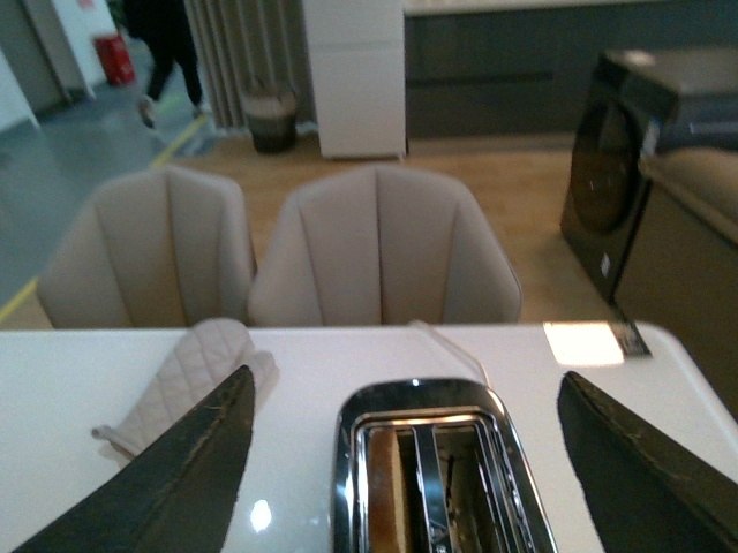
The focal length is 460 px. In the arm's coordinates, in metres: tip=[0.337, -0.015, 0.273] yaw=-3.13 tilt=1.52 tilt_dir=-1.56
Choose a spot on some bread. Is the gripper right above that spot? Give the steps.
Bread: pixel (383, 490)
Where the gripper would land: below the image
Gap right in the image ≈ -0.014 m
Gap up in the image ≈ 0.131 m
Image right, in the arm's axes = (cos(yaw), sin(yaw)) = (cos(-3.13), sin(-3.13)) = (-1.000, -0.012)
Image up, in the arm's axes = (-sin(yaw), cos(yaw)) = (0.012, -1.000)
Move = gap right × image right + gap up × image up = -0.014 × (-1.000, -0.012) + 0.131 × (0.012, -1.000) = (0.016, -0.131) m
New position = tip + move = (0.337, -0.015) + (0.016, -0.131) = (0.353, -0.146) m
Distance to move = √(0.016² + (-0.131)²) = 0.132 m
Lined up (within 0.02 m)? 0.132 ≥ 0.02, so no
